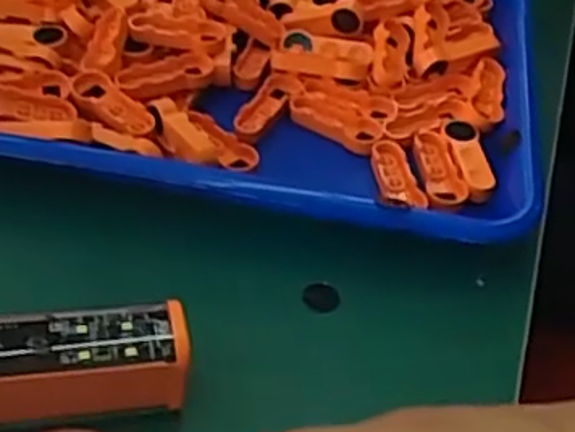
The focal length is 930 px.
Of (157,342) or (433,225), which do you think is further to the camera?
(433,225)

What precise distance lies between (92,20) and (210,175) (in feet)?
0.44

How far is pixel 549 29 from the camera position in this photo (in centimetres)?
67.4

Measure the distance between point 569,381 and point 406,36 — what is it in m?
0.38

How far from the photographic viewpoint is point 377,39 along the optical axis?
49.9 cm

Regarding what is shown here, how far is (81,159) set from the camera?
0.40 meters

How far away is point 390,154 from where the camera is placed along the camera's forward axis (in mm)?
451

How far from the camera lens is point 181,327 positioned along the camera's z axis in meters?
0.34

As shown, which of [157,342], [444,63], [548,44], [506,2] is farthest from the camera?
[548,44]

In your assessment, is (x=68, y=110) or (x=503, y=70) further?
(x=503, y=70)

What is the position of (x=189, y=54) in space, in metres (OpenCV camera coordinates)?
(-0.049, -0.081, 0.465)

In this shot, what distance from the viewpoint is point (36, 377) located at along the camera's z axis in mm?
315

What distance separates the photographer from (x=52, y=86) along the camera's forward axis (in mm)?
441

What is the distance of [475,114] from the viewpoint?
0.47 metres

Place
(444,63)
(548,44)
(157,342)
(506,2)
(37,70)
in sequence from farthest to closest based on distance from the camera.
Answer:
(548,44)
(506,2)
(444,63)
(37,70)
(157,342)

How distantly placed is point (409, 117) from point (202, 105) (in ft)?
0.34

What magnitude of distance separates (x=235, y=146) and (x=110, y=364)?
0.494ft

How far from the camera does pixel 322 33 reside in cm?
49.5

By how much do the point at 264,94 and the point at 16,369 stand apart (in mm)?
211

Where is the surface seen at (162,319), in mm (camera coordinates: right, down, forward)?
(-45, 37, 336)

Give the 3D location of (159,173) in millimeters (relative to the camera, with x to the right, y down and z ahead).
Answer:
(-55, -18, 401)

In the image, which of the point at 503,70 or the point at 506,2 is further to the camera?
the point at 506,2
